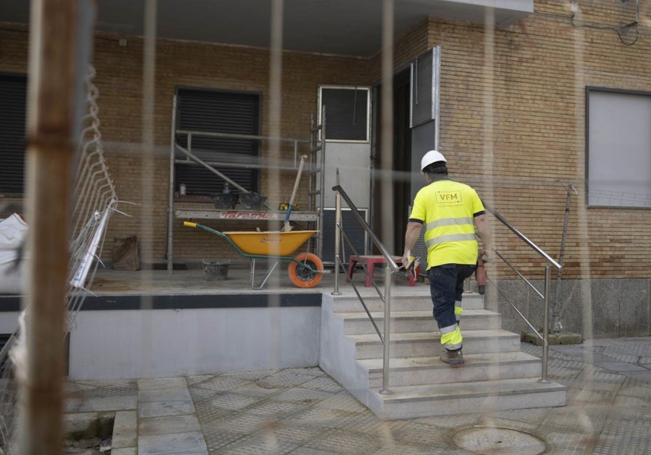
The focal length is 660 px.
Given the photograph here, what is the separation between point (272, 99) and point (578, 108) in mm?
4855

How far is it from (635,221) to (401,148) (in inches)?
151

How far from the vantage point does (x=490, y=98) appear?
9195 millimetres

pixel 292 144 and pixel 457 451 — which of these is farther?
pixel 292 144

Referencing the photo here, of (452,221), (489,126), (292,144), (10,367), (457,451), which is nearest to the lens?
(10,367)

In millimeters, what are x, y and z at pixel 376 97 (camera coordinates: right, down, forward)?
(869, -2222, 11310)

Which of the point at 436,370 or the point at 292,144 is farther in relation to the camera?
the point at 292,144

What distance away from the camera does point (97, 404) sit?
5.88 metres

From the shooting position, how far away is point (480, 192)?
907cm

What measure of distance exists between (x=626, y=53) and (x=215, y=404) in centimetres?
805

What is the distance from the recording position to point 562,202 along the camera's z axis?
31.5ft

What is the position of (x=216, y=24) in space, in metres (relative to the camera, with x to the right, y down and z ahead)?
(-1.61, -3.01, 9.87)

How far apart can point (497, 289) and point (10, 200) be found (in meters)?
7.14

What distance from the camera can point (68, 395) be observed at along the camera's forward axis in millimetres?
6254

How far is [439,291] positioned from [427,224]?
605mm

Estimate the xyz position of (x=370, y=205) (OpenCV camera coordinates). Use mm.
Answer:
(766, -369, 11124)

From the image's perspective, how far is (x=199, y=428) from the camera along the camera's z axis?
5241mm

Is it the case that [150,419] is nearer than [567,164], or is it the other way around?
[150,419]

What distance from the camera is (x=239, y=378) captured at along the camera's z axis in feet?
22.7

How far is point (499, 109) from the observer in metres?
9.24

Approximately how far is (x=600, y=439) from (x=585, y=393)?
1.41 metres

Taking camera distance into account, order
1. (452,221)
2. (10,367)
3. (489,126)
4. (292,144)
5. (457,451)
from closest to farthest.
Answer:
1. (10,367)
2. (457,451)
3. (452,221)
4. (489,126)
5. (292,144)

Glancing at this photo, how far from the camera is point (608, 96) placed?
998 centimetres
